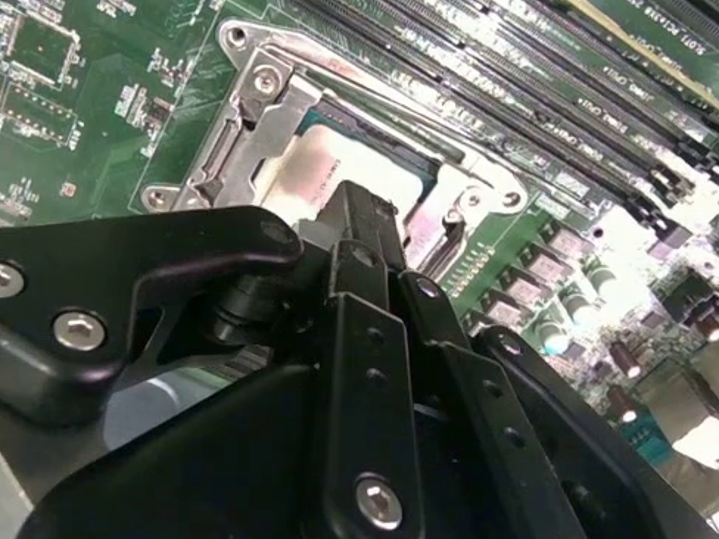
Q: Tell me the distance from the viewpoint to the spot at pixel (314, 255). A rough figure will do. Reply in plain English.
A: In this image, the depth of the spot at pixel (314, 255) is roughly 12 centimeters.
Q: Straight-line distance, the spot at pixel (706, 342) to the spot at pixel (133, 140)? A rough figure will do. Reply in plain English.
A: The straight-line distance between the spot at pixel (706, 342) and the spot at pixel (133, 140) is 21 centimeters.
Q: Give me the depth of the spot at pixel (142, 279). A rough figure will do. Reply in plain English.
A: The spot at pixel (142, 279) sits 8 centimeters from the camera.
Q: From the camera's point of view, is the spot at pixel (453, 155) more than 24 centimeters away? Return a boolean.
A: false
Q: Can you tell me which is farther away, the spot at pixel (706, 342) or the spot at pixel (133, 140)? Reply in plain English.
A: Of the spot at pixel (706, 342) and the spot at pixel (133, 140), the more remote from the camera is the spot at pixel (706, 342).
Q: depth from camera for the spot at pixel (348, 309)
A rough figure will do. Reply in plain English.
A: The estimated depth of the spot at pixel (348, 309) from the camera is 10 centimeters.
